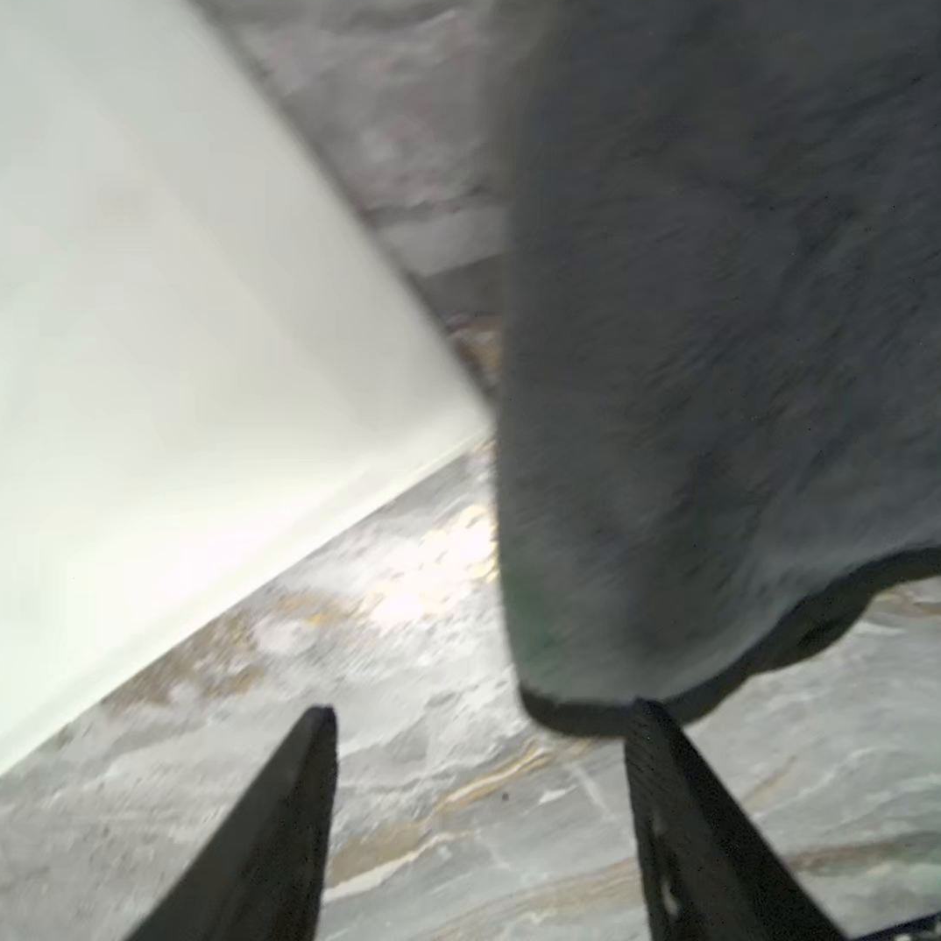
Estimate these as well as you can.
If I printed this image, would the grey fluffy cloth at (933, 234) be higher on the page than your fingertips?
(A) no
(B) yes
B
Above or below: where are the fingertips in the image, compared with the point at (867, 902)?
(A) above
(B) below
A
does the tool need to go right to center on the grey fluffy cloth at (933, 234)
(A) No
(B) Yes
B
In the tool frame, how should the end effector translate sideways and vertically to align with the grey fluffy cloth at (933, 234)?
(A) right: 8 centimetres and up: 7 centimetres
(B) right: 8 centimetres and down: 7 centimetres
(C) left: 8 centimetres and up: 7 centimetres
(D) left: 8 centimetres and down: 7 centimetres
A
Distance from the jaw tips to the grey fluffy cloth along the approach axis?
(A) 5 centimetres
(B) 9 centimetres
A
